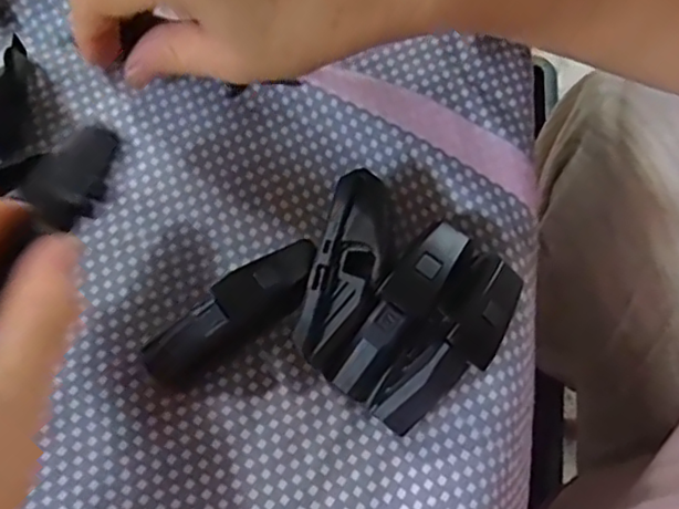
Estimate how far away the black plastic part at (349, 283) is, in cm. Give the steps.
Endpoints: (377, 176), (318, 370)
Real span ~ 7.4 cm
Apparent span = sqrt((377 - 318)**2 + (370 - 176)**2) = 203 px
Focal length ~ 670 px
Depth = focal length * real span / apparent span = 670 * 7.4 / 203 = 24.4 cm
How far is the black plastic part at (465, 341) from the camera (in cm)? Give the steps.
Endpoints: (512, 269), (394, 432)
Real span ~ 7.1 cm
Apparent span = sqrt((512 - 394)**2 + (432 - 269)**2) = 201 px
Depth = focal length * real span / apparent span = 670 * 7.1 / 201 = 23.7 cm
